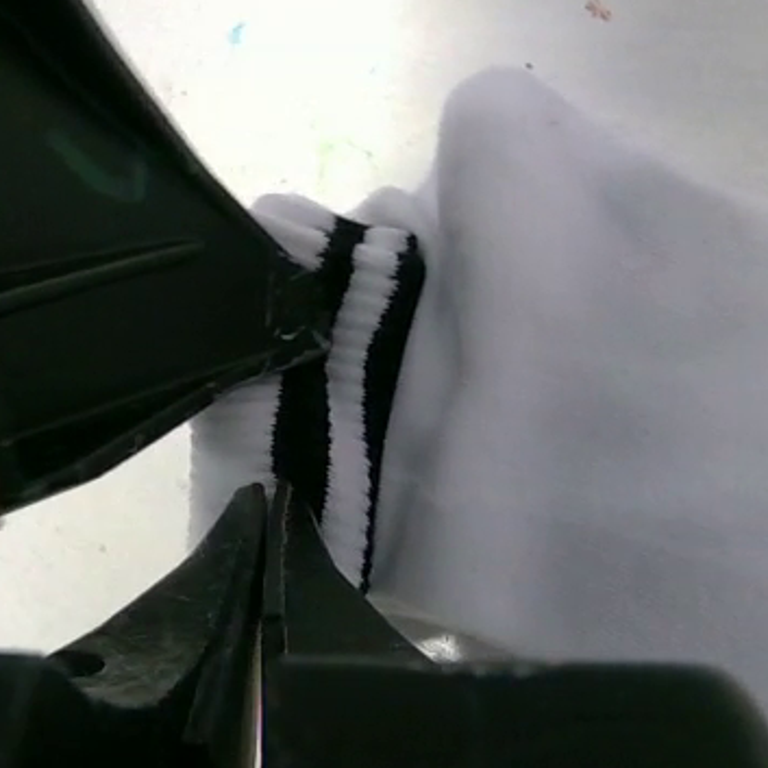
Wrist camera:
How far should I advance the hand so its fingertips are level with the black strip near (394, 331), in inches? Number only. 1.1
